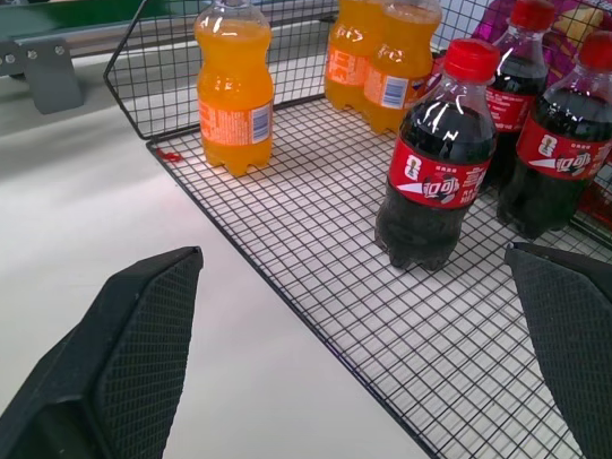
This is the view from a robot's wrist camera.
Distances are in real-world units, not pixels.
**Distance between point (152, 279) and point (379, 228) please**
27.0 cm

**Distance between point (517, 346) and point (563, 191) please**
12.4 cm

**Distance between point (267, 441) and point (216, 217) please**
18.0 cm

